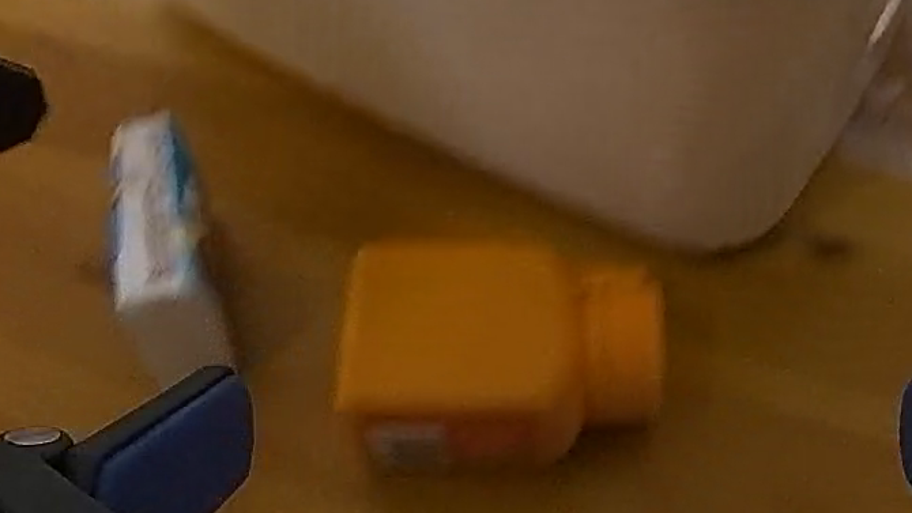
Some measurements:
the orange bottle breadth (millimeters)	80
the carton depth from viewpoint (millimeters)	239
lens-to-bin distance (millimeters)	245
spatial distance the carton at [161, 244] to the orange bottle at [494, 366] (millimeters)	92
